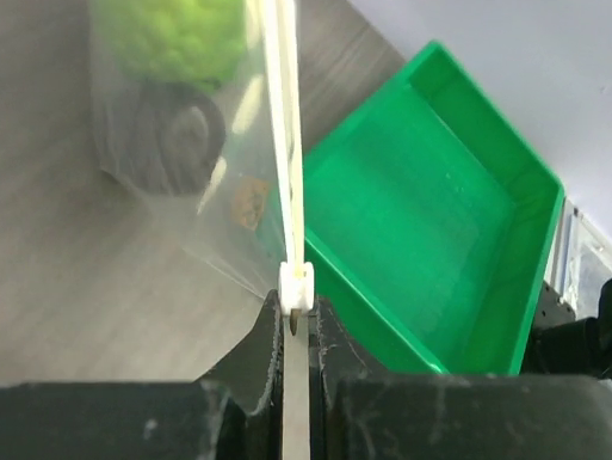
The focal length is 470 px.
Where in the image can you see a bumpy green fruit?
(174, 12)

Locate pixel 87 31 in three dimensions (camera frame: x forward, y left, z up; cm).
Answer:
(37.1, 17.1, 15.5)

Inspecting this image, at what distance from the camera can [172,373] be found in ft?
0.956

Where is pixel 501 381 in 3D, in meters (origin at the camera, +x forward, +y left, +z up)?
(0.034, -0.014, -0.011)

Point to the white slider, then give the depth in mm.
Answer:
(297, 287), 134 mm

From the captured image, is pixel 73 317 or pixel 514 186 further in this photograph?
pixel 514 186

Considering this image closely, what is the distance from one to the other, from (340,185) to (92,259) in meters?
0.234

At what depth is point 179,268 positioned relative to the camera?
32.5cm

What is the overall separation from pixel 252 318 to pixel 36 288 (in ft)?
0.456

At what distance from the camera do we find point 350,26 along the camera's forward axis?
586 mm

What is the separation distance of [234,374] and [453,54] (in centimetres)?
65.2

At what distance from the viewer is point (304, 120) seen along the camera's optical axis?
1.525 ft

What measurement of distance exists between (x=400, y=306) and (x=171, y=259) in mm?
208

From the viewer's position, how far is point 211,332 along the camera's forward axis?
1.041ft

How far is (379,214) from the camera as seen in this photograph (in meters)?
0.460

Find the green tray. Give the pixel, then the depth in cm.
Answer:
(431, 209), 50.9 cm

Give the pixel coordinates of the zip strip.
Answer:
[280, 102]

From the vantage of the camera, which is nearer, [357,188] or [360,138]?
[357,188]

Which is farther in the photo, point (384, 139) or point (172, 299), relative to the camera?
point (384, 139)

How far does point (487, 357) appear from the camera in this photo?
0.403m

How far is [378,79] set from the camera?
1.869 feet
